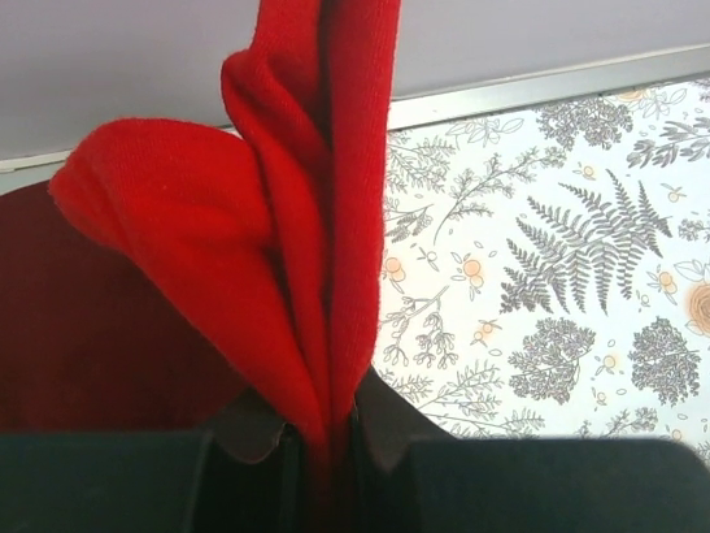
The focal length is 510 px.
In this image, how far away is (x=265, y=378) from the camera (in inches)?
3.44

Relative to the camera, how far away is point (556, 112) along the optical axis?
0.400 metres

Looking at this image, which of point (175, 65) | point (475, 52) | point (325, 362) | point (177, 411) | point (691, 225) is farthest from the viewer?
point (691, 225)

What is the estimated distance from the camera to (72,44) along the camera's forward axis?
230mm

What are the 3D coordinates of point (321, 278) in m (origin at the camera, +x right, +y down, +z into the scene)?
(-0.007, 0.002, 0.098)

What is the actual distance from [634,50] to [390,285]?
0.895ft

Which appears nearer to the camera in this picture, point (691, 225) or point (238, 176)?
point (238, 176)

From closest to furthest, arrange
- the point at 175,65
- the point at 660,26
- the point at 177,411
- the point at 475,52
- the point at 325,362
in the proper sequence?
the point at 325,362 → the point at 175,65 → the point at 177,411 → the point at 475,52 → the point at 660,26

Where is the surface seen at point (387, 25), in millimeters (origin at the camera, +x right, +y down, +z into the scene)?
(6, -46, 98)

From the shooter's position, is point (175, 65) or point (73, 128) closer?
point (175, 65)

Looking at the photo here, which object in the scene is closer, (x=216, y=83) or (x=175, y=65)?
(x=175, y=65)

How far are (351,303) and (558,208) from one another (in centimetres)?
33.2

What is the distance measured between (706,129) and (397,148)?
261mm

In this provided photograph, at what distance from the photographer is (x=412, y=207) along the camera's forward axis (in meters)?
0.363

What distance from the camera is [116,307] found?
302 mm

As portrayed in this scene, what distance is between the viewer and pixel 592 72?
411 mm

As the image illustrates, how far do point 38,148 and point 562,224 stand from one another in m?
0.365

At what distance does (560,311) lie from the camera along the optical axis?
37.1 centimetres

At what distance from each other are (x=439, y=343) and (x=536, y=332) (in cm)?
7.3

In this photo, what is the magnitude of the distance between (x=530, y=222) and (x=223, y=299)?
32.6 centimetres

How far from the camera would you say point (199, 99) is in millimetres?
313

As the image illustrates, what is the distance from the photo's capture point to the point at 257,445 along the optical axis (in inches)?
2.73

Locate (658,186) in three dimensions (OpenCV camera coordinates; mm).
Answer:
(236, -62, 406)
